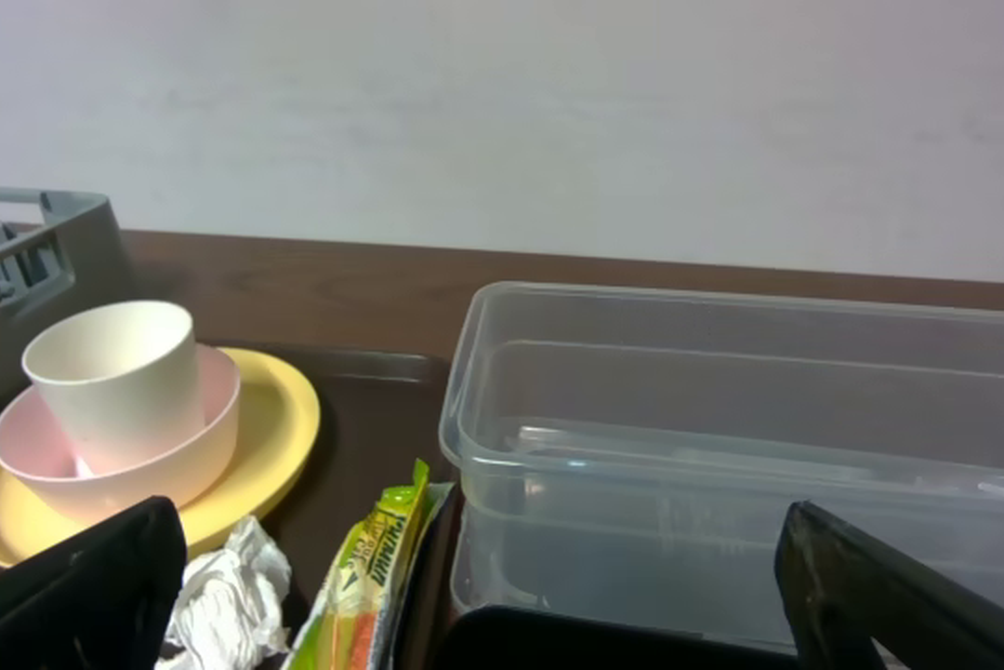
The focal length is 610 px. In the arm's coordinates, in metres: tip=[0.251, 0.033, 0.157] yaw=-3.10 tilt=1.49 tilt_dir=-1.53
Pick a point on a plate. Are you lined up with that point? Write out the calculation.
Plate: at (8, 527)
Where the gripper would land if lowered straight down: below the picture
Error right in the picture ≈ -0.241 m
Error up in the picture ≈ 0.147 m
Picture right, in the arm's axes = (cos(yaw), sin(yaw)) = (cos(-3.10), sin(-3.10)) = (-0.999, -0.042)
Picture up, in the arm's axes = (-sin(yaw), cos(yaw)) = (0.042, -0.999)
Move = error right * picture right + error up * picture up = -0.241 * (-0.999, -0.042) + 0.147 * (0.042, -0.999) = (0.247, -0.137) m
New position = tip + move = (0.251, 0.033) + (0.247, -0.137) = (0.498, -0.104) m
Distance to move = sqrt(0.247^2 + (-0.137)^2) = 0.282 m
Lined up (within 0.02 m)? 0.282 >= 0.02, so no
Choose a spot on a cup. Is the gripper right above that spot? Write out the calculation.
Cup: at (145, 373)
Where the gripper would land if lowered straight down: below the picture
Error right in the picture ≈ -0.152 m
Error up in the picture ≈ 0.162 m
Picture right, in the arm's axes = (cos(yaw), sin(yaw)) = (cos(-3.10), sin(-3.10)) = (-0.999, -0.042)
Picture up, in the arm's axes = (-sin(yaw), cos(yaw)) = (0.042, -0.999)
Move = error right * picture right + error up * picture up = -0.152 * (-0.999, -0.042) + 0.162 * (0.042, -0.999) = (0.159, -0.155) m
New position = tip + move = (0.251, 0.033) + (0.159, -0.155) = (0.410, -0.122) m
Distance to move = sqrt(0.159^2 + (-0.155)^2) = 0.222 m
Lined up (within 0.02 m)? 0.222 >= 0.02, so no
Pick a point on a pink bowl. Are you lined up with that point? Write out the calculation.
Pink bowl: at (88, 495)
Where the gripper would land if lowered straight down: below the picture
Error right in the picture ≈ -0.189 m
Error up in the picture ≈ 0.144 m
Picture right, in the arm's axes = (cos(yaw), sin(yaw)) = (cos(-3.10), sin(-3.10)) = (-0.999, -0.042)
Picture up, in the arm's axes = (-sin(yaw), cos(yaw)) = (0.042, -0.999)
Move = error right * picture right + error up * picture up = -0.189 * (-0.999, -0.042) + 0.144 * (0.042, -0.999) = (0.195, -0.136) m
New position = tip + move = (0.251, 0.033) + (0.195, -0.136) = (0.446, -0.103) m
Distance to move = sqrt(0.195^2 + (-0.136)^2) = 0.238 m
Lined up (within 0.02 m)? 0.238 >= 0.02, so no
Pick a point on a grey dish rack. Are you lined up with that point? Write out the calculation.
Grey dish rack: at (4, 259)
Where the gripper would land if lowered straight down: below the picture
Error right in the picture ≈ -0.307 m
Error up in the picture ≈ 0.292 m
Picture right, in the arm's axes = (cos(yaw), sin(yaw)) = (cos(-3.10), sin(-3.10)) = (-0.999, -0.042)
Picture up, in the arm's axes = (-sin(yaw), cos(yaw)) = (0.042, -0.999)
Move = error right * picture right + error up * picture up = -0.307 * (-0.999, -0.042) + 0.292 * (0.042, -0.999) = (0.319, -0.279) m
New position = tip + move = (0.251, 0.033) + (0.319, -0.279) = (0.570, -0.246) m
Distance to move = sqrt(0.319^2 + (-0.279)^2) = 0.424 m
Lined up (within 0.02 m)? 0.424 >= 0.02, so no
